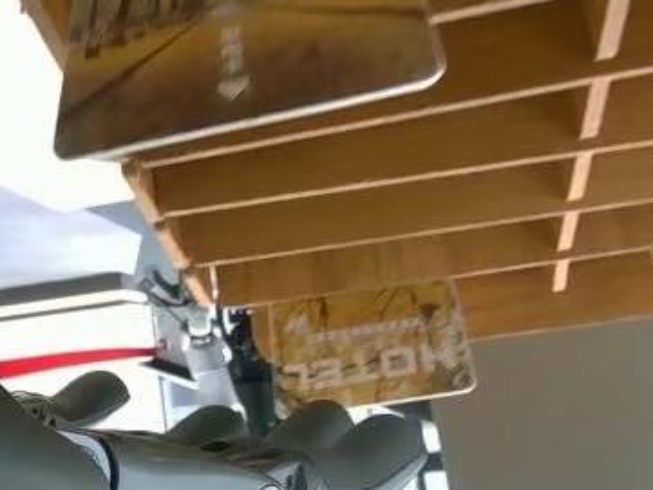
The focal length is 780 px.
How far does the rack at <534, 37> sit from point <302, 304>?
About 0.097 m, straight-line.
Let me know the depth of point <198, 49>.
Somewhere near 0.098 m.
